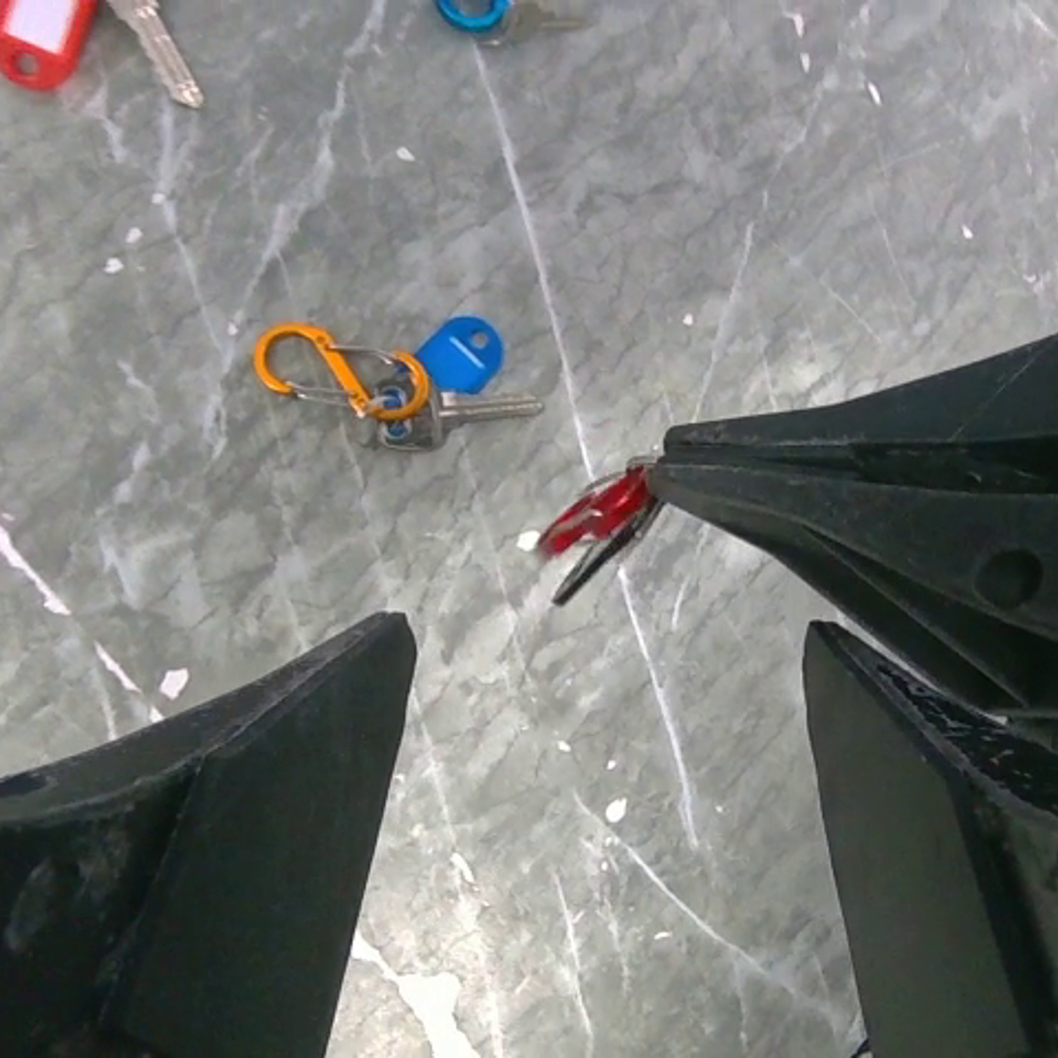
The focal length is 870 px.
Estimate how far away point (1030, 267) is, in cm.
36.4
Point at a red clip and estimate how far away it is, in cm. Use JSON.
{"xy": [18, 54], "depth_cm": 23.9}
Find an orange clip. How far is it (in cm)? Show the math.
Location: (351, 391)
Opposite edges: (257, 348), (427, 395)
Span in the image = sqrt((427 - 257)^2 + (395 - 348)^2) = 176 px
Real span: about 5.1 cm
Depth = focal length * real span / span in the image = 870 * 5.1 / 176 = 25.2 cm
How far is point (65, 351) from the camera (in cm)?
24.2
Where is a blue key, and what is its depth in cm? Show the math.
Location: (459, 358)
Opposite edges: (435, 384), (492, 326)
Span in the image = sqrt((492 - 435)^2 + (384 - 326)^2) = 81 px
Real span: about 2.7 cm
Depth = focal length * real span / span in the image = 870 * 2.7 / 81 = 29.0 cm
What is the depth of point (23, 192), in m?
0.240
